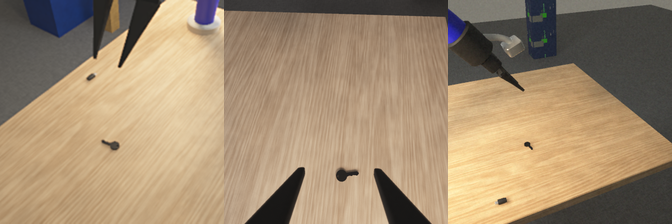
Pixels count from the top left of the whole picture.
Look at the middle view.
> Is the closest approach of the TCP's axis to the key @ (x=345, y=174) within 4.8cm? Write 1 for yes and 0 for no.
0
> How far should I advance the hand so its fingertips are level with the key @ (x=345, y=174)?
15.7cm
